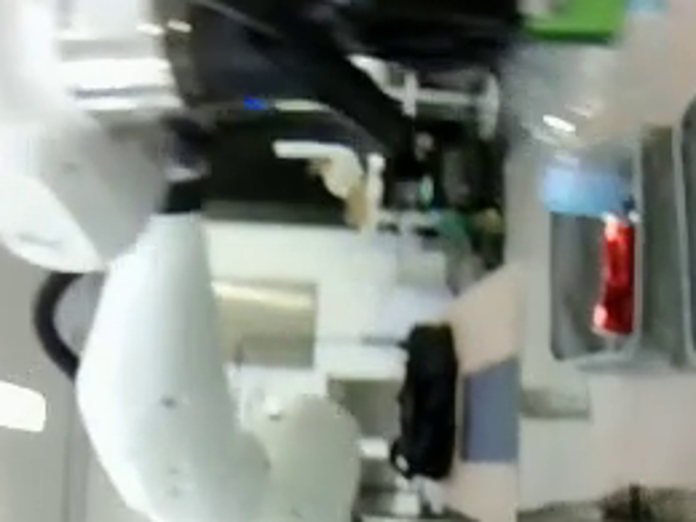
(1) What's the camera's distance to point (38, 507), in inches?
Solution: approximately 200.8 in
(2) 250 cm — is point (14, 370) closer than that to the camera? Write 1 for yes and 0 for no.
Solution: 0
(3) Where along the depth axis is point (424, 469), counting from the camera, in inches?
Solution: approximately 106.3 in
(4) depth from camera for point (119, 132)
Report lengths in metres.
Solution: approximately 0.448 m
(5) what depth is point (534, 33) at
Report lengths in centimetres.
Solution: approximately 37.3 cm
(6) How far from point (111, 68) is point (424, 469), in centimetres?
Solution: approximately 241.3 cm
